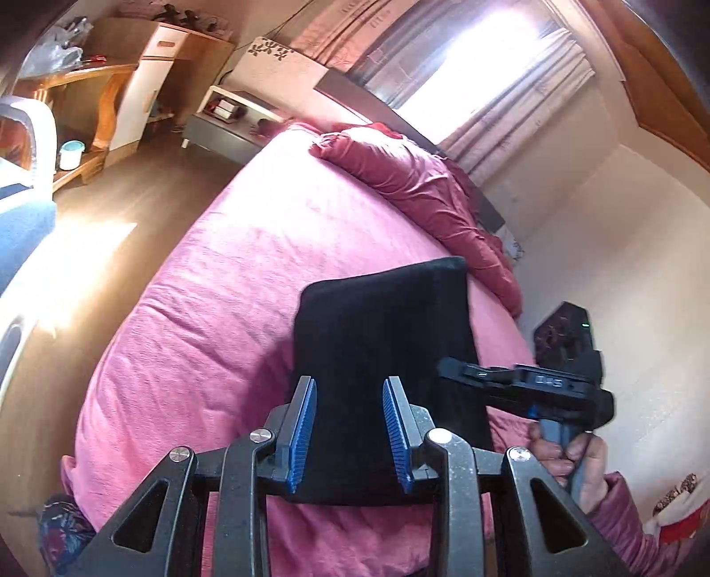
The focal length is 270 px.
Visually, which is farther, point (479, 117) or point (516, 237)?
point (516, 237)

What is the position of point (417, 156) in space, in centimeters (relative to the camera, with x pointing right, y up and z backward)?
(33.8, 75.7, -117.0)

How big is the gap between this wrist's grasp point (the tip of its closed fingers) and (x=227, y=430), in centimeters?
15.6

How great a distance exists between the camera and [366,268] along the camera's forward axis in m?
0.58

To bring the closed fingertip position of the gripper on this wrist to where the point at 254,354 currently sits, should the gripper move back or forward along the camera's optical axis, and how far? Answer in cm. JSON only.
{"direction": "forward", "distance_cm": 15.7}

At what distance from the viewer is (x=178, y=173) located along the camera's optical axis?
108.8 centimetres

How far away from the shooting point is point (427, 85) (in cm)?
135.3

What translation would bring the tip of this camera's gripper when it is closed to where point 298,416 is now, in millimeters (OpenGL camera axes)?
(-18, -3, 39)

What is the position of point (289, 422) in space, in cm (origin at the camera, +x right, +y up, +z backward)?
(-2.0, -3.9, -8.8)

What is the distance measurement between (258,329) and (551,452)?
341 millimetres

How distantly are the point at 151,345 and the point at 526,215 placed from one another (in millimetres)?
2918

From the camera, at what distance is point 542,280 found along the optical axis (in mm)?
2065

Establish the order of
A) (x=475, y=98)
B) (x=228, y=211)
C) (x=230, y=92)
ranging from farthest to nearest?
(x=475, y=98), (x=230, y=92), (x=228, y=211)

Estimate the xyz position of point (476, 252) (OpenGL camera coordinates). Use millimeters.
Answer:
(684, 306, -1328)

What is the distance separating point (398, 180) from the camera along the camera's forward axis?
3.573 feet

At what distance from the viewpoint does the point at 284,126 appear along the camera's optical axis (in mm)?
1312

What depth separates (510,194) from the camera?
6.630 ft

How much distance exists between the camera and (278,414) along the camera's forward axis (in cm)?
9.2

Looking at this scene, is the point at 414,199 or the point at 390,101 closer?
the point at 414,199

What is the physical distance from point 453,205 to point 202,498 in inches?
61.45

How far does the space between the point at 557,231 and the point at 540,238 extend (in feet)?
0.70

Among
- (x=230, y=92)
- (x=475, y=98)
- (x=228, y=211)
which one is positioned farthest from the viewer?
(x=475, y=98)

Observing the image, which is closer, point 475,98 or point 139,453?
point 139,453

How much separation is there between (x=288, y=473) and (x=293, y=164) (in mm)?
864

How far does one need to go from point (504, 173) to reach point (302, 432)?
8.418 ft

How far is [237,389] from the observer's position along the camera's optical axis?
0.815ft

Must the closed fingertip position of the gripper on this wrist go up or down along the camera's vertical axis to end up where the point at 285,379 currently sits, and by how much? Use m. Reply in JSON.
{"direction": "down", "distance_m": 0.044}
